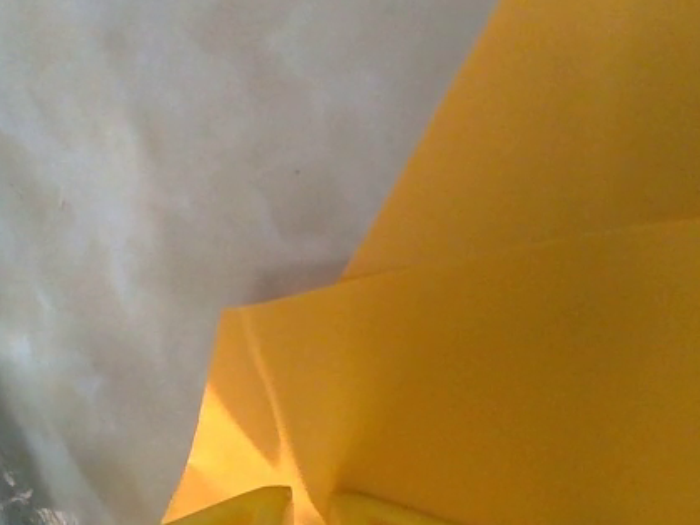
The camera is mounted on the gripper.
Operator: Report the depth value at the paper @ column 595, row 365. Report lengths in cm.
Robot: 6cm
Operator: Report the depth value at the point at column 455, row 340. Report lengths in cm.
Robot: 7cm
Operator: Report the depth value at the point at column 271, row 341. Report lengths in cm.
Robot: 9cm
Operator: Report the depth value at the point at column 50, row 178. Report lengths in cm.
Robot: 12cm
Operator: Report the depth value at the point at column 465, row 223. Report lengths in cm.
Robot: 7cm
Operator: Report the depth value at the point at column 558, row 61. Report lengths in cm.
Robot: 6cm
